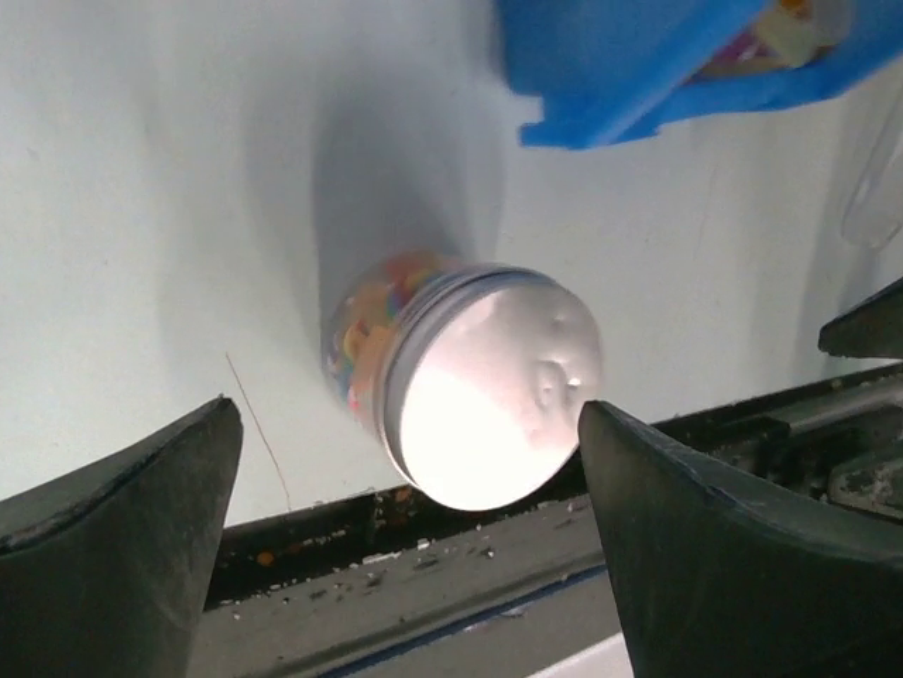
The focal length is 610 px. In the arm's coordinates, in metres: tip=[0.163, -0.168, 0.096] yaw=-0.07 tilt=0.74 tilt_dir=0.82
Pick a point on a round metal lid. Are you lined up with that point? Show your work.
Round metal lid: at (494, 373)
Going straight down, the gripper lands at: (278, 314)
Error right in the image ~ 0.047 m
Error up in the image ~ -0.008 m
Image right, in the arm's axes = (cos(yaw), sin(yaw)) = (cos(-0.07), sin(-0.07)) = (0.998, -0.070)
Image up, in the arm's axes = (-sin(yaw), cos(yaw)) = (0.070, 0.998)
Move = error right * image right + error up * image up = 0.047 * (0.998, -0.070) + (-0.008) * (0.070, 0.998) = (0.046, -0.011) m
Target = tip + move = (0.163, -0.168) + (0.046, -0.011) = (0.209, -0.179) m
Length of the move = sqrt(0.046**2 + (-0.011)**2) = 0.047 m
Lined up (within 0.02 m)? 0.047 >= 0.02, so no
